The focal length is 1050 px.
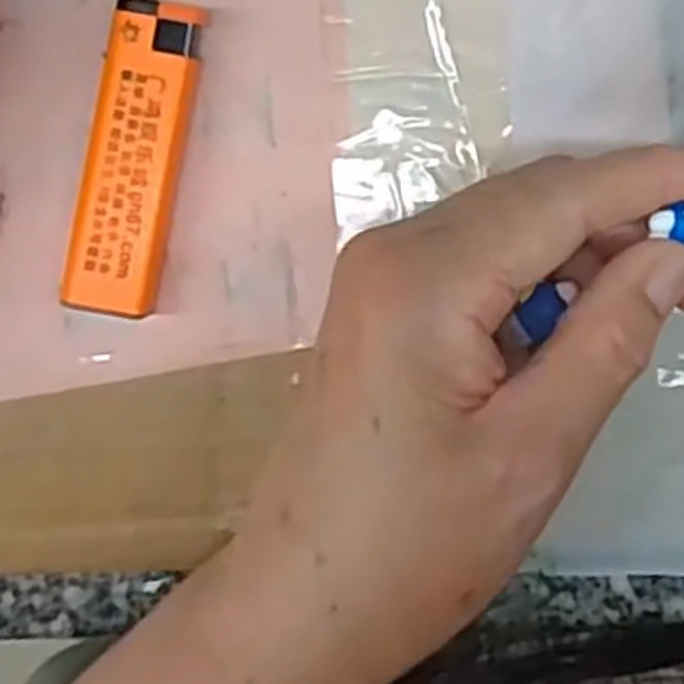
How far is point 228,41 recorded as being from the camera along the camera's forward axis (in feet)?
0.897

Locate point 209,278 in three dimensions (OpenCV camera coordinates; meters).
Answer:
(-0.035, -0.018, 0.285)

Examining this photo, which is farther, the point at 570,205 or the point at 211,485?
the point at 211,485

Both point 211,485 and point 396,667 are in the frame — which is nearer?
point 396,667

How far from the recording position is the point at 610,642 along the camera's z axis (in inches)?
12.99

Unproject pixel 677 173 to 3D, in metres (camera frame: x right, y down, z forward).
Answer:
(0.074, -0.037, 0.223)

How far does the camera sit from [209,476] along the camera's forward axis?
0.966 ft

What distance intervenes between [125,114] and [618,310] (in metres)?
0.133

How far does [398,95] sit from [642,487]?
0.403ft

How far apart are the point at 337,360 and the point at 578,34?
11.4cm

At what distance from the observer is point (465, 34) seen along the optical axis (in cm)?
26.6

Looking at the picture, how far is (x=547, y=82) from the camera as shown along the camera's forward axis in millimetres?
267

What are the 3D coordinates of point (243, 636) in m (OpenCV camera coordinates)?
(-0.019, 0.059, 0.234)

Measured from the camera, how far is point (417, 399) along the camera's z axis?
211 millimetres

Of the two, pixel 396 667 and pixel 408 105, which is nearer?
pixel 396 667

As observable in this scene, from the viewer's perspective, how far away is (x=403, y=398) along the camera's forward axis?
0.211 metres

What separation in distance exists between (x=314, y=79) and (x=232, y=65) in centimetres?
2.2

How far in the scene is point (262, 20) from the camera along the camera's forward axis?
0.272 meters

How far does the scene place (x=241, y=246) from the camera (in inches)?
11.13

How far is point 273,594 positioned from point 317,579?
0.012 meters

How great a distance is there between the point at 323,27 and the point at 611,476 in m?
0.142
